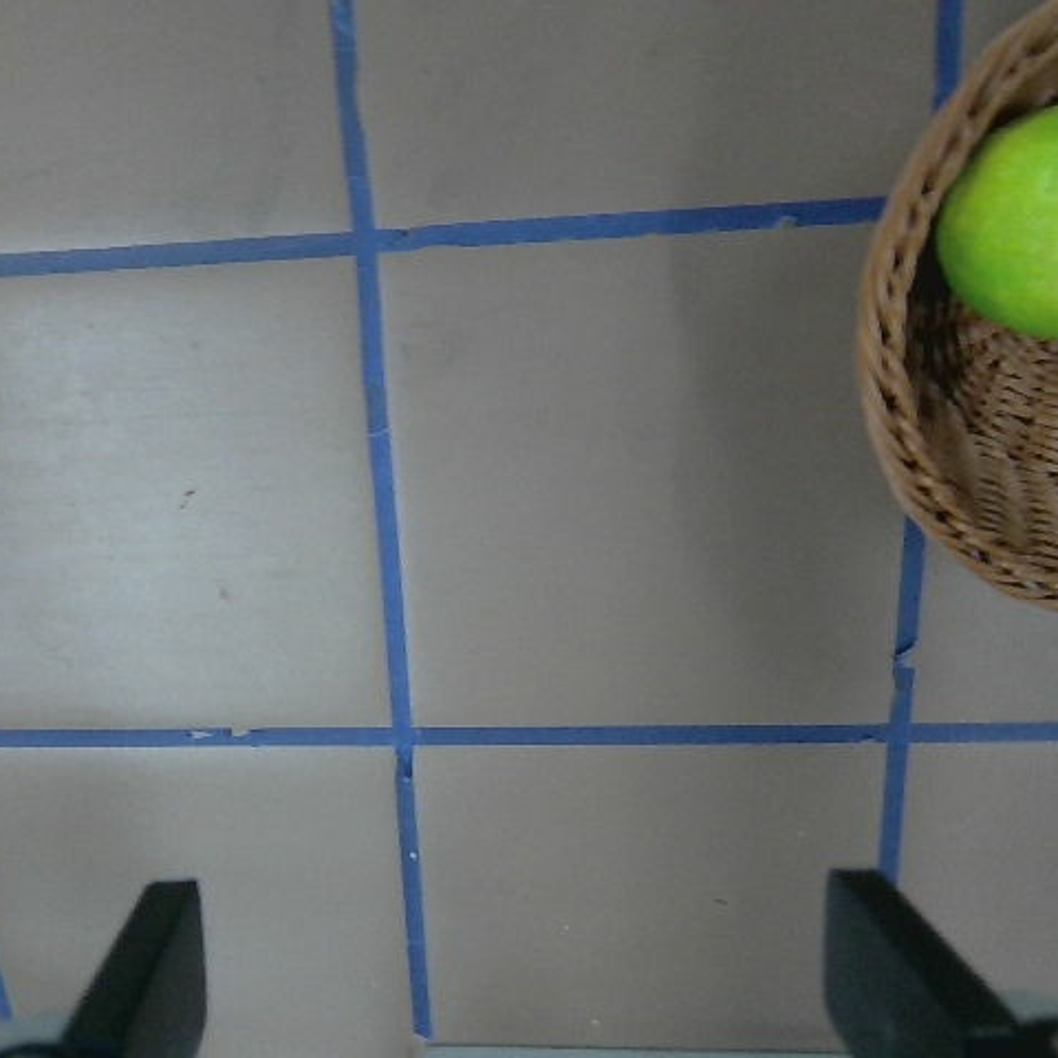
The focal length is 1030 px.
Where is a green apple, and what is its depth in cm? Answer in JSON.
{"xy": [1054, 219], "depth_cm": 33.8}
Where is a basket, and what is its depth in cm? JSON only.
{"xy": [1021, 486], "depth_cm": 42.0}
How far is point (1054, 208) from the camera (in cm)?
33.8
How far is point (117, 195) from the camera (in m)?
0.45
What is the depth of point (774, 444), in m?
0.45
